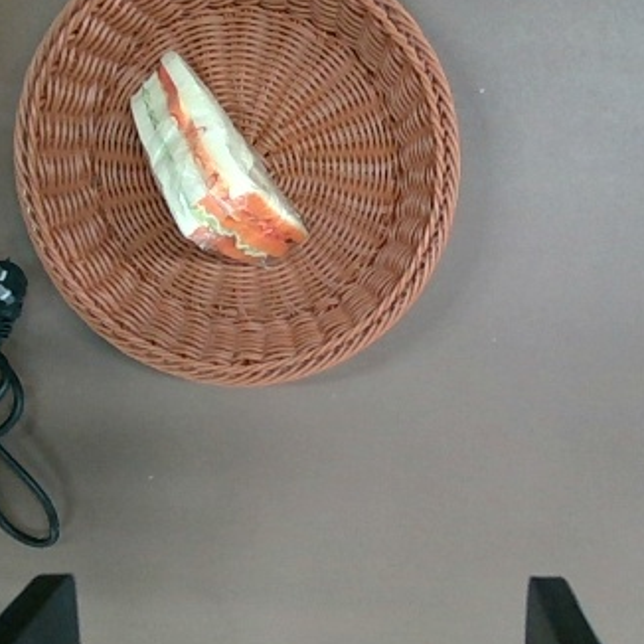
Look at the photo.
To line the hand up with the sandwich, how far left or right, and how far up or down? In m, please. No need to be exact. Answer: left 0.07 metres and up 0.11 metres
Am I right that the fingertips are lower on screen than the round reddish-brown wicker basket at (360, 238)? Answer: yes
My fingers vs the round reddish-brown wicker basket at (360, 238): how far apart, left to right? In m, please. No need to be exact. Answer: right 0.01 metres
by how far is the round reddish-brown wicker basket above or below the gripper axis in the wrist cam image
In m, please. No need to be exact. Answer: up 0.06 metres
